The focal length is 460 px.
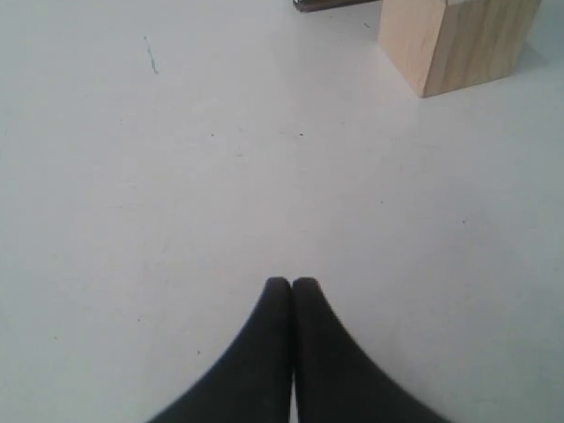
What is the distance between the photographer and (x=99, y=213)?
0.223 m

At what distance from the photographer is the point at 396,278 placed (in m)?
0.199

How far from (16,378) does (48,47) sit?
8.66 inches

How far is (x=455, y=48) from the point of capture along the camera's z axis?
24.1 centimetres

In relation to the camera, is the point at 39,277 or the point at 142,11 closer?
the point at 39,277

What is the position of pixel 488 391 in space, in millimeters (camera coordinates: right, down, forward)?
(75, 65, 171)

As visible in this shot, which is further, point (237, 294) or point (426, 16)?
point (426, 16)

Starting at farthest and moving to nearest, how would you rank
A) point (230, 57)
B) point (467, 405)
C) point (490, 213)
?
1. point (230, 57)
2. point (490, 213)
3. point (467, 405)

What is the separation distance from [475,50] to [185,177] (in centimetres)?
17.1

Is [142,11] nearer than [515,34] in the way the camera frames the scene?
No

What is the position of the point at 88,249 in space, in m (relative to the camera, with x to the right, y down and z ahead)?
(-0.088, 0.017, 0.211)

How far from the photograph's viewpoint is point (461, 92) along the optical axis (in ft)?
0.882

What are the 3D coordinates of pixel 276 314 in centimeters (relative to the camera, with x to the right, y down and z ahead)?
(-0.1, 2.1, 9.5)

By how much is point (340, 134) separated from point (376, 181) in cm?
3.7

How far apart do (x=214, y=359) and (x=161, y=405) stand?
0.024 m

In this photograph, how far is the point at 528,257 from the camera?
20.3 cm

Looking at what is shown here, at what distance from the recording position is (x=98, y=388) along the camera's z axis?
17.4cm

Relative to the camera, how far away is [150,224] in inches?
8.60

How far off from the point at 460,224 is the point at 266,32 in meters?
0.186

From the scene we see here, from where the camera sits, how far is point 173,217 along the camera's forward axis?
0.221m

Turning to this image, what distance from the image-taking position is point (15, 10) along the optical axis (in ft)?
1.077

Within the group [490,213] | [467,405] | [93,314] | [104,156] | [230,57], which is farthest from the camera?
[230,57]

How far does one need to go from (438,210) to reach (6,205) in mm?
210
